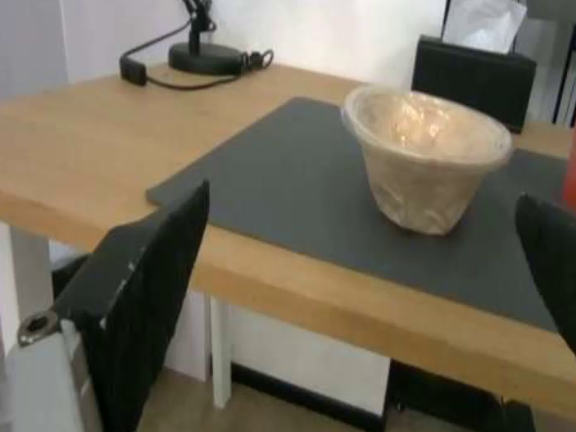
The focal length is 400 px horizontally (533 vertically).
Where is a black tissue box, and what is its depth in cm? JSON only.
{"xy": [491, 82], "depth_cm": 67.1}
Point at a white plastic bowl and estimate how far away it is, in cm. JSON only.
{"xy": [414, 135], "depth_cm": 43.4}
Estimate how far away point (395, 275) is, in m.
0.297
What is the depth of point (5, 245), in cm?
37.9
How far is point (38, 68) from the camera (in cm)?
95.0
